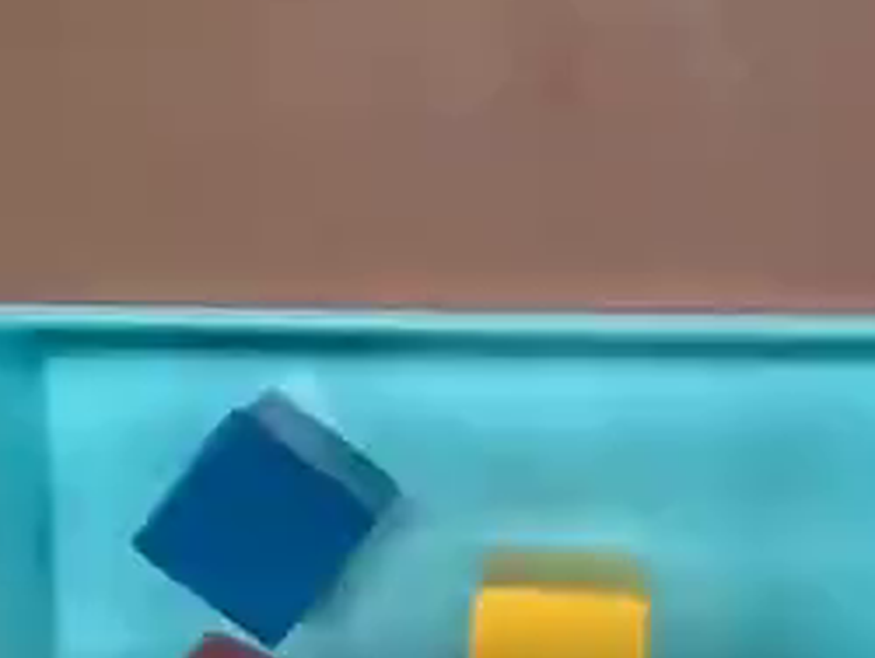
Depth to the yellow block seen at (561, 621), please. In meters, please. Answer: Approx. 0.376 meters
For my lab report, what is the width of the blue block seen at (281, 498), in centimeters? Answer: Approx. 4.9 centimeters
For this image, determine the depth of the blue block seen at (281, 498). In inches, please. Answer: Approx. 14.4 inches
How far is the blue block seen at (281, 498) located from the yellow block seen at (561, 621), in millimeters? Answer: Approx. 83 millimeters
